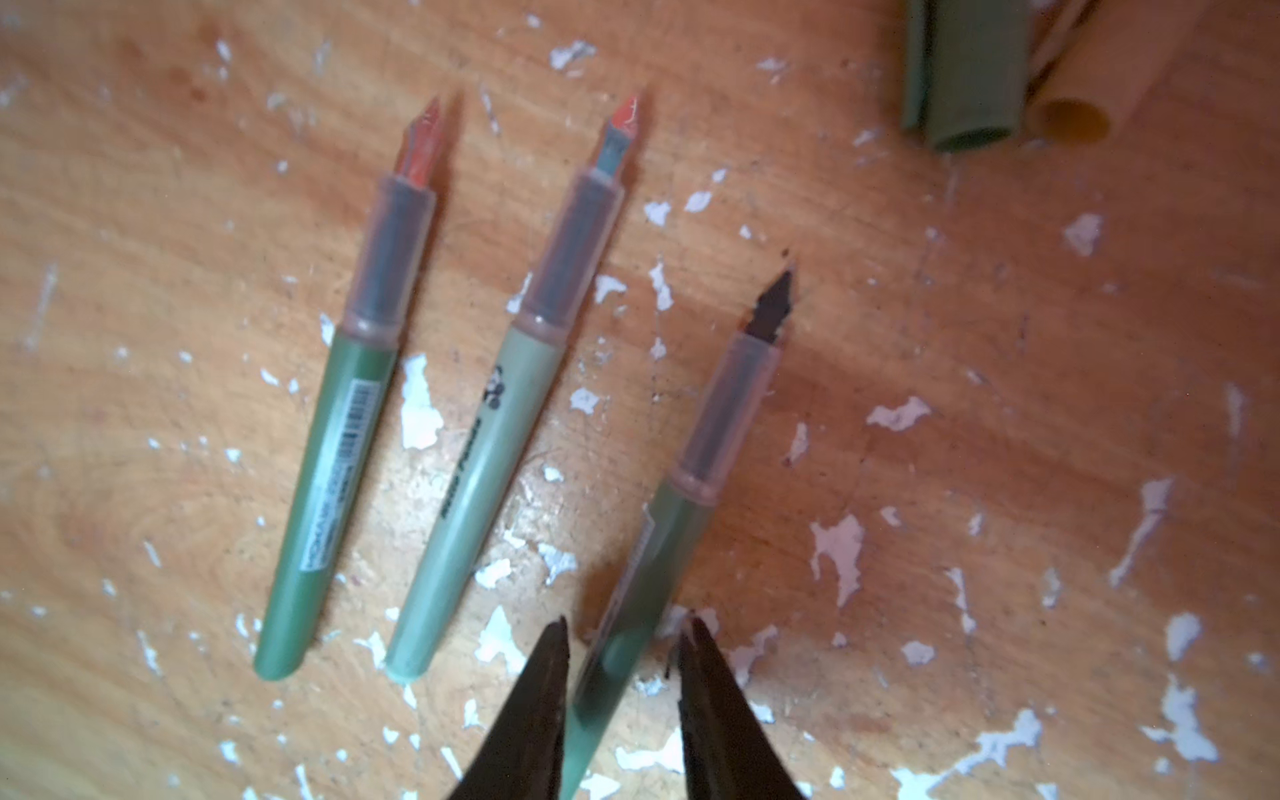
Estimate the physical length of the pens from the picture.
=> 5.2 inches
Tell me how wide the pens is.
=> 0.5 inches
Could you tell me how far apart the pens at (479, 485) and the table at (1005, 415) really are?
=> 4.3 inches
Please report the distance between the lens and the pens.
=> 3.8 inches
